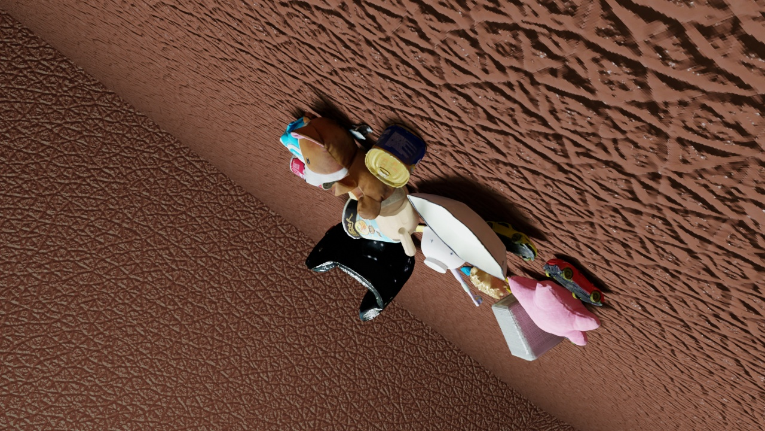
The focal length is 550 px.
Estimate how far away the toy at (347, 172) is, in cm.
93.3
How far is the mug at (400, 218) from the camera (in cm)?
103.6
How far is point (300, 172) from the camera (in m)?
1.161
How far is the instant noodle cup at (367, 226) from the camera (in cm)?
117.5
